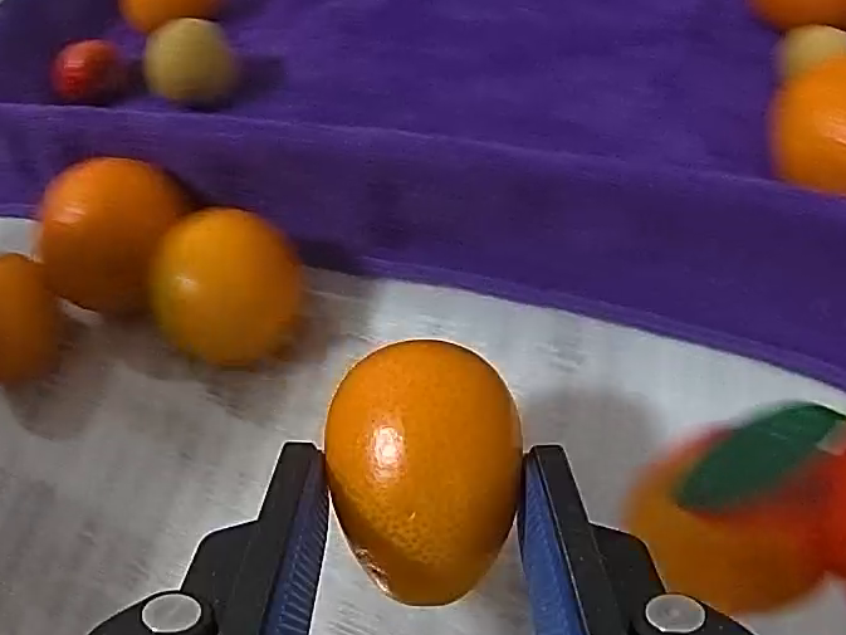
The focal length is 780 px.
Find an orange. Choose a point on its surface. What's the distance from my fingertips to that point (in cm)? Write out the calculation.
Where the fingertips would meet: at (428, 484), depth ~ 12.9 cm
Orange: at (424, 421), depth ~ 11.0 cm
Ahead = object depth - fingertip depth = 11.0 - 12.9 = -1.9 cm
Right of the fingertips ~ -0.1 cm
Down from the fingertips ~ -1.5 cm
Total distance = sqrt(ahead**2 + right**2 + down**2) = sqrt((-1.9)**2 + (-0.1)**2 + (-1.5)**2) = 2.4 cm
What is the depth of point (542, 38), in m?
0.23
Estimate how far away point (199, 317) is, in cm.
15.9
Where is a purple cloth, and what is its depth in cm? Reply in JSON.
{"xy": [502, 47], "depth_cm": 22.5}
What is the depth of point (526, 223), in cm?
15.8
